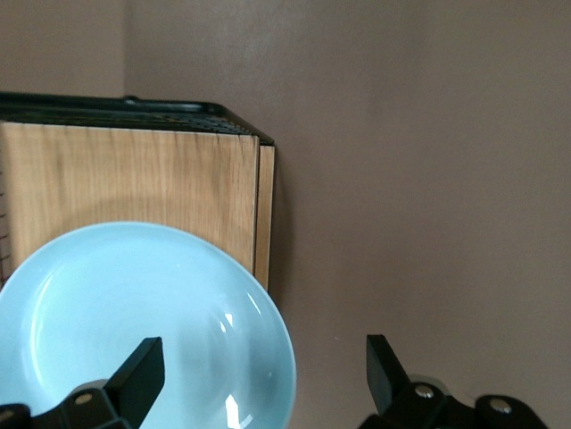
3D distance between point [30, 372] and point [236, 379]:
12.2 centimetres.
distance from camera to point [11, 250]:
20.7 centimetres.
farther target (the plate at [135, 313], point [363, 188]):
Point [363, 188].
